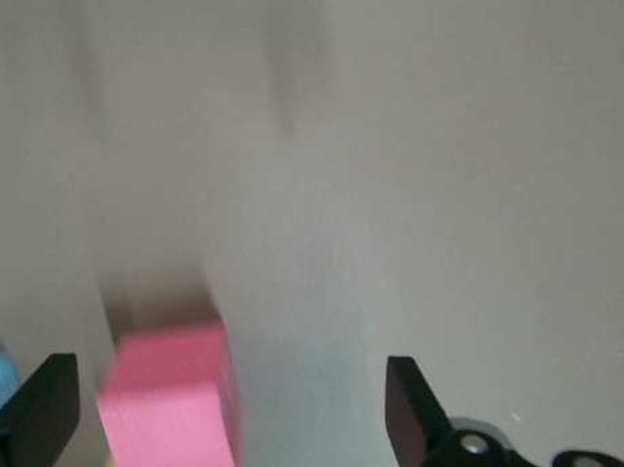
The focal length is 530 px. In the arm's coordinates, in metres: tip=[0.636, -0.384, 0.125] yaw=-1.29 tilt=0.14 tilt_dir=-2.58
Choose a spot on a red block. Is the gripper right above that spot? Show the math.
Red block: at (170, 405)
Going straight down, the gripper lands at: (237, 247)
Offset right in the picture ≈ -0.030 m
Offset up in the picture ≈ -0.052 m
Picture right, in the arm's axes = (cos(yaw), sin(yaw)) = (cos(-1.29), sin(-1.29)) = (0.277, -0.961)
Picture up, in the arm's axes = (-sin(yaw), cos(yaw)) = (0.961, 0.277)
Move = offset right * picture right + offset up * picture up = -0.030 * (0.277, -0.961) + (-0.052) * (0.961, 0.277) = (-0.058, 0.014) m
Target = tip + move = (0.636, -0.384) + (-0.058, 0.014) = (0.578, -0.370) m
Length of the move = sqrt((-0.058)^2 + 0.014^2) = 0.060 m
Lined up (within 0.02 m)? 0.060 >= 0.02, so no
